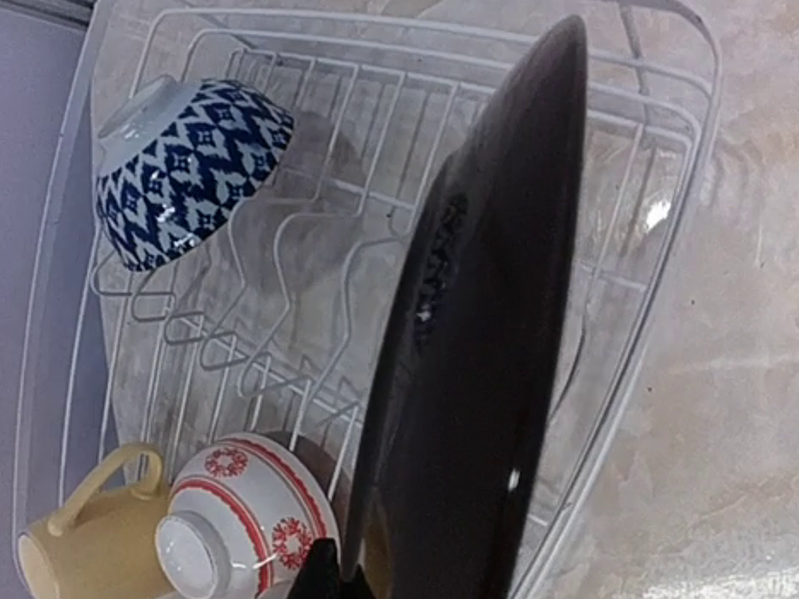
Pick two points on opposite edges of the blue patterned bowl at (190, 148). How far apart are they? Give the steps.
True size ≈ 9.6 cm
Opposite edges: (107, 230), (250, 87)
Apparent size = √((250 - 107)² + (230 - 87)²) = 202 px
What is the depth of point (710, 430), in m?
0.22
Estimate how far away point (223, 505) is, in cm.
28.7
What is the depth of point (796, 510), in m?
0.20
